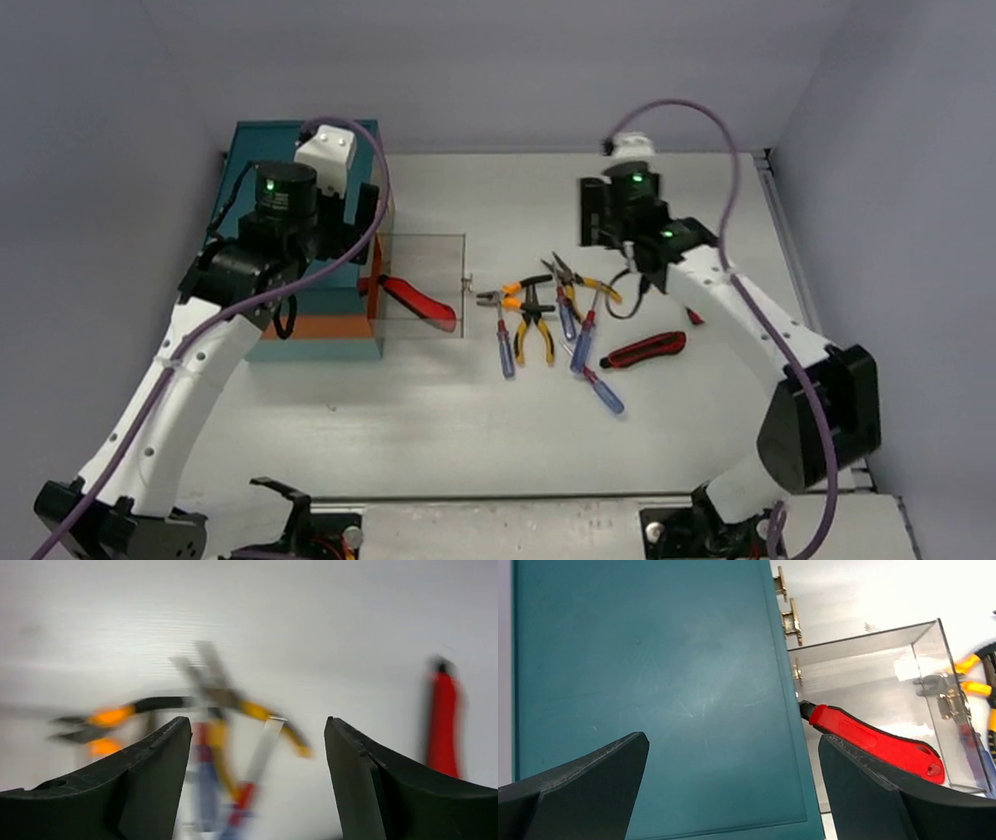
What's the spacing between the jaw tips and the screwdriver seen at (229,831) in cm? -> 21.3 cm in a straight line.
